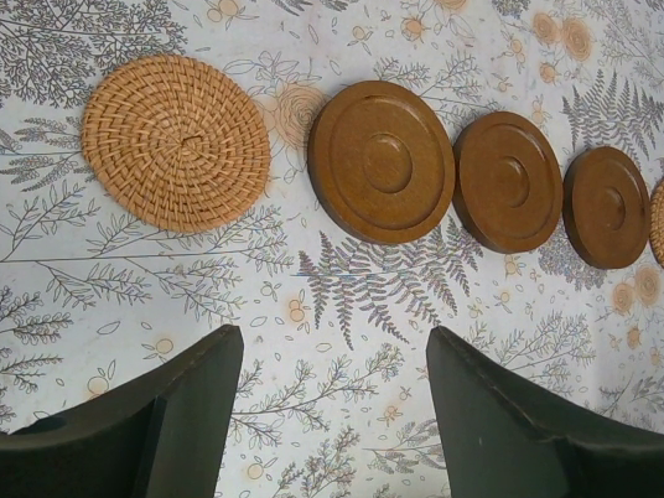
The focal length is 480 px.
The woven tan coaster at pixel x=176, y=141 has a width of 9.9 cm.
